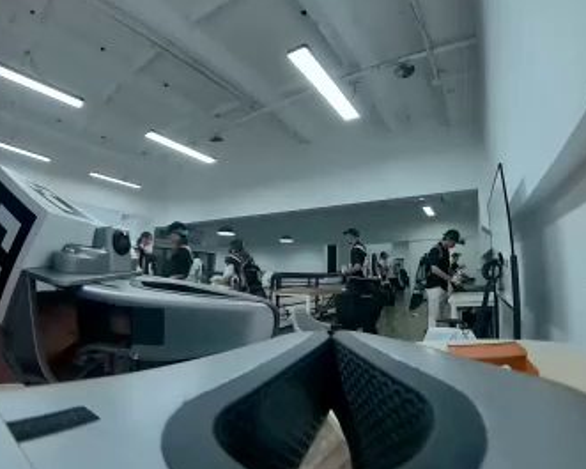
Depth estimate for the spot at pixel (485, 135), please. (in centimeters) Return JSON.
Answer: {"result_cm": 248.7}
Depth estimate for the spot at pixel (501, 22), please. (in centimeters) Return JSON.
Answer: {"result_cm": 87.8}
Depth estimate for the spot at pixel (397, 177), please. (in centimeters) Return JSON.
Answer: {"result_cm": 370.4}
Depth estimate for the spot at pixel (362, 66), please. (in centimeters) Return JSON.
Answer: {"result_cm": 246.4}
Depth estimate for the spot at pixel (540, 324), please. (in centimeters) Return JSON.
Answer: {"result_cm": 150.1}
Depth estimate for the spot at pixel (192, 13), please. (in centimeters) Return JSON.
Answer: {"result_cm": 209.6}
